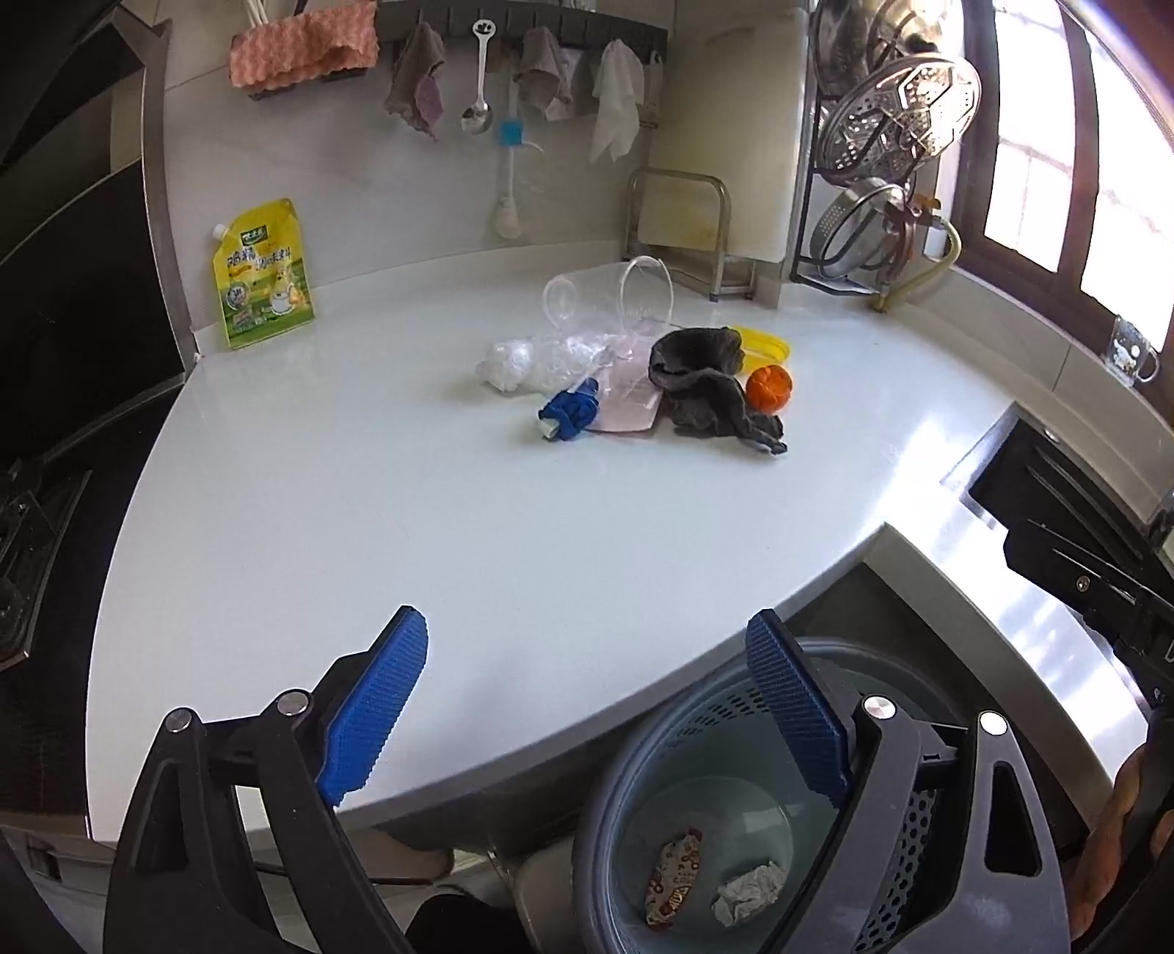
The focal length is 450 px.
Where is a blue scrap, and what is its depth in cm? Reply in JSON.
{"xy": [569, 415], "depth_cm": 27.3}
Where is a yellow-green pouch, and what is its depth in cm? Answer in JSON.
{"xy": [261, 276], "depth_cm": 40.9}
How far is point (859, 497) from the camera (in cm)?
25.7
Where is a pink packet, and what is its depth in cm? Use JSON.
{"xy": [628, 393], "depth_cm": 29.2}
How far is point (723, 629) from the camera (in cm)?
18.6
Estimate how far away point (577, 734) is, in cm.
15.9
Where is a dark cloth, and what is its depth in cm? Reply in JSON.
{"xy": [705, 382], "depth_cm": 28.1}
